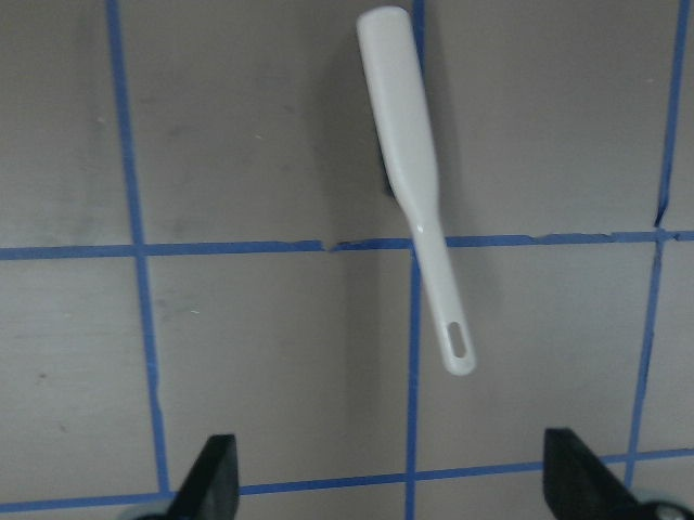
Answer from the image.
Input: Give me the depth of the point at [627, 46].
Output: The depth is 42.9 centimetres.
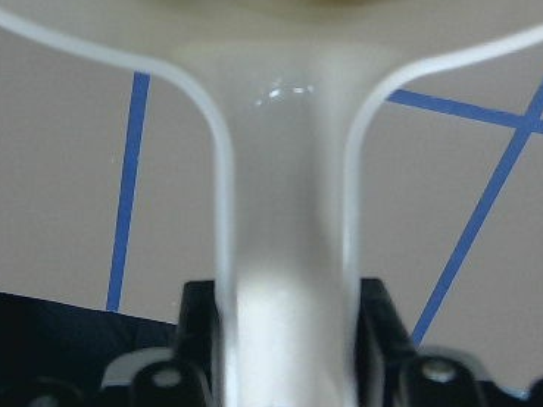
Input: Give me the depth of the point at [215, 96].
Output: The depth is 14.8 centimetres.
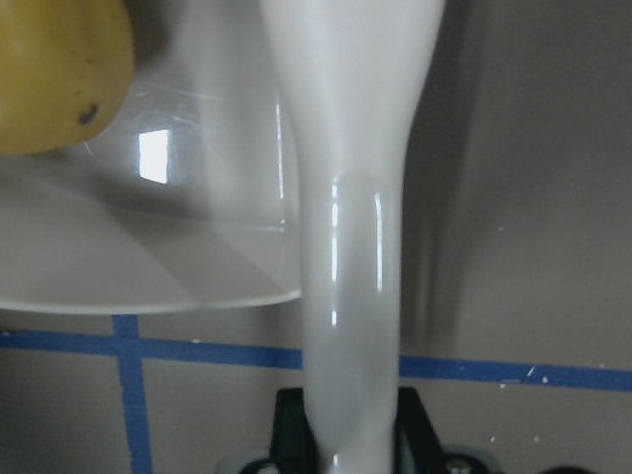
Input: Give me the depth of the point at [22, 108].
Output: The depth is 12.6 centimetres.
